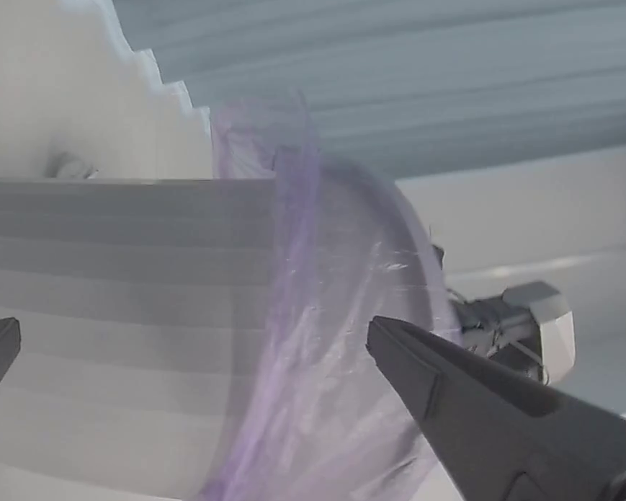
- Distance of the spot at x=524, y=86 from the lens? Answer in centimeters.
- 118.9 centimeters.
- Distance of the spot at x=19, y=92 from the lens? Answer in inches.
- 17.9 inches.
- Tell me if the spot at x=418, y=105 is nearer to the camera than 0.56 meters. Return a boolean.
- False
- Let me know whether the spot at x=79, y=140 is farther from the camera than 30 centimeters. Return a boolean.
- True
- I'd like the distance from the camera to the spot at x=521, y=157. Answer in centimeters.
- 202.1 centimeters.
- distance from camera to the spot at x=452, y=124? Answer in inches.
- 57.8 inches.
